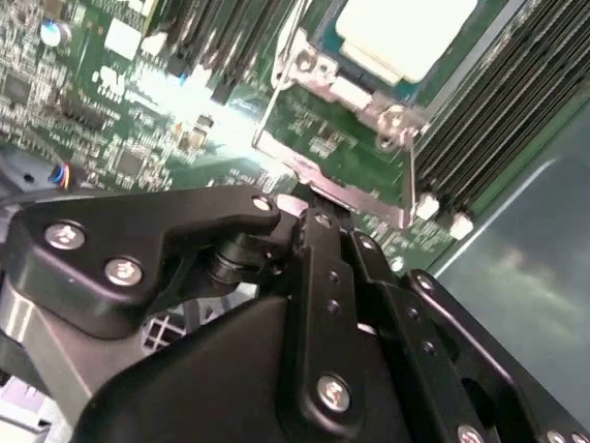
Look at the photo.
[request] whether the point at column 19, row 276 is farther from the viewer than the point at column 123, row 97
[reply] no
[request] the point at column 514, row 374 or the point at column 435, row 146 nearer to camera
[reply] the point at column 514, row 374
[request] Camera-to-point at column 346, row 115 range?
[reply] 7.4 inches
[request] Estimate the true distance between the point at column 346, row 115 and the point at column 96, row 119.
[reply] 4.6 inches
